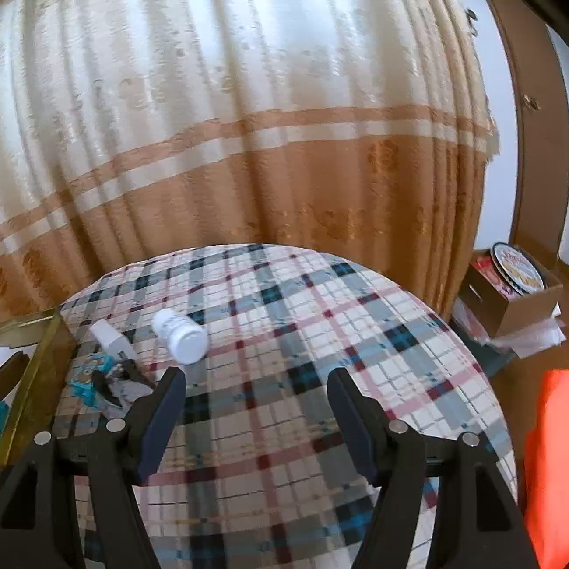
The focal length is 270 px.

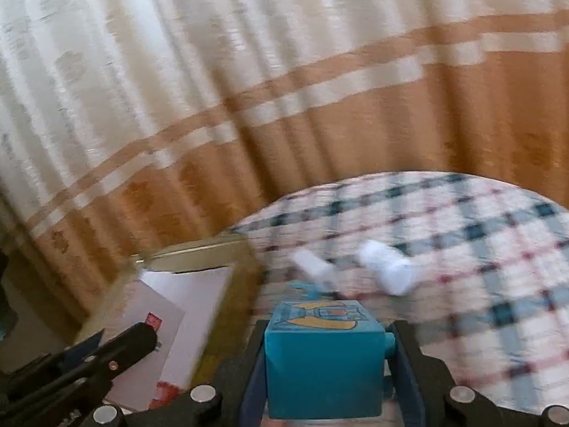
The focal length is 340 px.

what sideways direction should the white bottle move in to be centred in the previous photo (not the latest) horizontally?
right

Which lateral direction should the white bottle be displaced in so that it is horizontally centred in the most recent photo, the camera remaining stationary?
left

